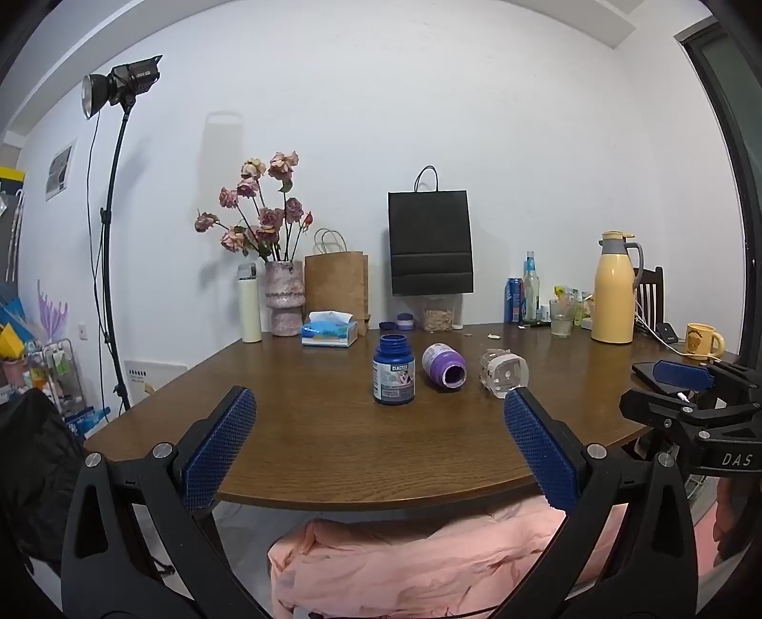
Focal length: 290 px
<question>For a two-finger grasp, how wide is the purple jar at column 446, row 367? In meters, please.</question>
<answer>About 0.06 meters across.</answer>
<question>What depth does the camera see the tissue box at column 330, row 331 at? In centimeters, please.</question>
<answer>Approximately 76 centimeters.</answer>
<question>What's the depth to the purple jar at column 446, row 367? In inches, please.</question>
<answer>17 inches, roughly.</answer>
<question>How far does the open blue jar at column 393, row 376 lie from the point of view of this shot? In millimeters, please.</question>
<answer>About 410 millimeters from the camera.</answer>
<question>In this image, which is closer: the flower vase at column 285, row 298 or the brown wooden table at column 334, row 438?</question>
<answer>The brown wooden table is closest.</answer>
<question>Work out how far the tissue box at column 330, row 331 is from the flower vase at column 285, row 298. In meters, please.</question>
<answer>Best guess: 0.22 meters.</answer>
